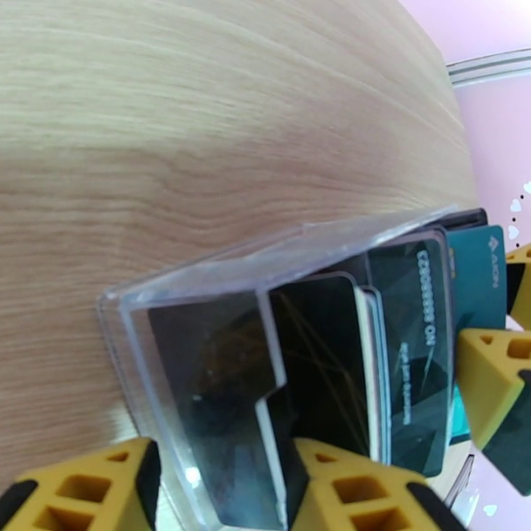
**Question:** Suppose the image is mirrored across its vertical midline. Is the black VIP card at (410, 279) then right or left of centre?
**Answer:** Left.

**Question:** When laying out callouts, which side of the black VIP card at (410, 279), right or left, is farther from the gripper?
**Answer:** Right.

**Question:** A gripper heading camera-right to come level with the teal credit card at (476, 250) halts here. Which error is this, stopped short or overshot?
**Answer:** Stopped short.

